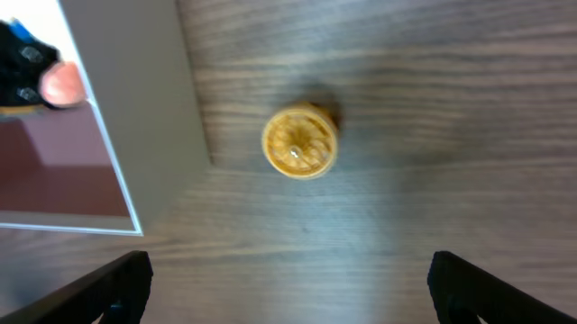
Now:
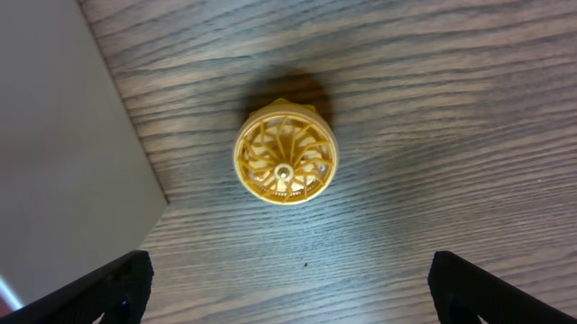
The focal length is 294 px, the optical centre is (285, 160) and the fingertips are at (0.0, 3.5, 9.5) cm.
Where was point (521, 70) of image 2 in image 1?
[490, 108]
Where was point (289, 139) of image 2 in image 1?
[301, 129]
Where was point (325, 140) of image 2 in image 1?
[329, 135]
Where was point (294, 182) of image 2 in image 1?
[302, 161]
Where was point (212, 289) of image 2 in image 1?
[231, 235]
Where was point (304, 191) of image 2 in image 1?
[308, 169]
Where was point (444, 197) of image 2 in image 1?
[420, 196]
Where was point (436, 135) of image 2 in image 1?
[419, 147]
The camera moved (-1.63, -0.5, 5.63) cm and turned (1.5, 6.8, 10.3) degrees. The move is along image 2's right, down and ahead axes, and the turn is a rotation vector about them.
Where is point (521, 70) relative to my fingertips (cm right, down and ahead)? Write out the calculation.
In image 1: (490, 108)
Lens distortion: small
With the camera's turn undone = (490, 108) rotated by (-1.5, -6.8, -10.3) degrees = (430, 89)
Parallax in x = 430 - 521 = -91 px
Pixels from centre = 430 - 285 = 145 px
Depth = (focal length × move right - pixels from centre × move ahead) / parallax = (294 × (-1.63) - 145 × 5.63) / (-91) = (-479.22 - 816.35) / (-91) = -1295.57 / (-91) = 14.2 cm
Right of the camera ≈ 11.5 cm
Down from the camera ≈ -4.5 cm
Offset = (right, down, depth) - fingertips = (11.5, -4.5, 14.2) - (0.0, 3.5, 9.5) = (11.5, -8.0, 4.7) cm
Between the fingers? no
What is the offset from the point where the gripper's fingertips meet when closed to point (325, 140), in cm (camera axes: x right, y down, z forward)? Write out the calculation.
In image 1: (329, 135)
Lens distortion: small
With the camera's turn undone = (329, 135) rotated by (-1.5, -6.8, -10.3) degrees = (290, 139)
Parallax in x = 290 - 325 = -35 px
Pixels from centre = 290 - 285 = 5 px
Depth = (focal length × move right - pixels from centre × move ahead) / parallax = (294 × (-1.63) - 5 × 5.63) / (-35) = (-479.22 - 28.15) / (-35) = -507.37 / (-35) = 14.5 cm
Right of the camera = (x - centre x) × depth / focal length = (325 - 285) × 14.5 / 294 = 2.0 cm
Down from the camera = (y - centre y) × depth / focal length = (140 - 160) × 14.5 / 294 = -1.0 cm
Offset = (right, down, depth) - fingertips = (2.0, -1.0, 14.5) - (0.0, 3.5, 9.5) = (2.0, -4.5, 5.0) cm
Between the fingers? no
